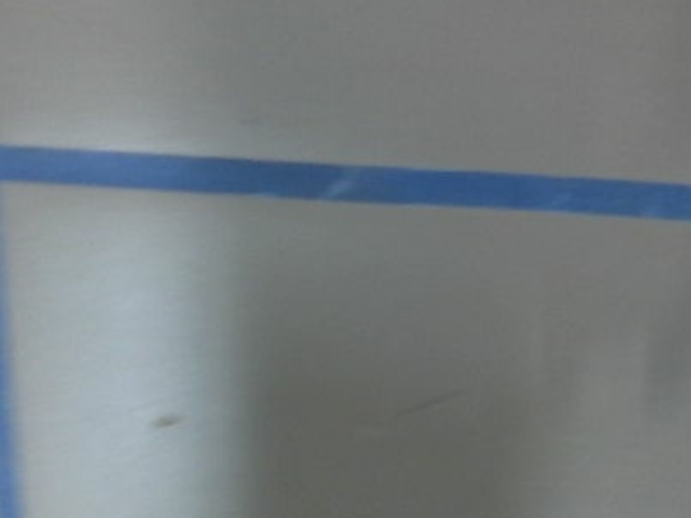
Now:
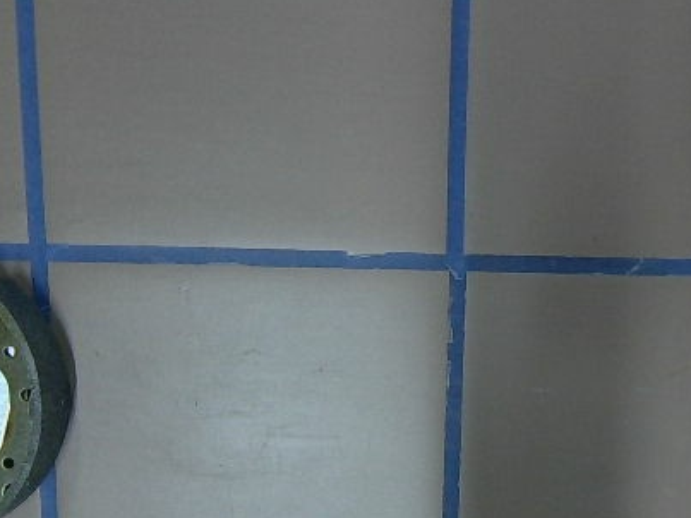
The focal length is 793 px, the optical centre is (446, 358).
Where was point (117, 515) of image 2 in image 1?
out of view
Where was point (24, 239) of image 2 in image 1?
out of view
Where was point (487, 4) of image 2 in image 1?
out of view
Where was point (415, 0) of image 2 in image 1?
out of view
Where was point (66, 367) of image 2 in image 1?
out of view
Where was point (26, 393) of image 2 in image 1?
out of view
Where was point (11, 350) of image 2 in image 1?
out of view
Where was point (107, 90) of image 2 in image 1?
out of view
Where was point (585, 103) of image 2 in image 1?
out of view
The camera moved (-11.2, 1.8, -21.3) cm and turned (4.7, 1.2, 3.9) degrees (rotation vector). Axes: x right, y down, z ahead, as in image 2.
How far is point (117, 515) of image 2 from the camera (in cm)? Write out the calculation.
In image 1: out of view, so can't triangulate
Estimated depth ≈ 47.7 cm
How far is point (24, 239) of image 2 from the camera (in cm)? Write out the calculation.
In image 1: out of view, so can't triangulate
Estimated depth ≈ 45.2 cm
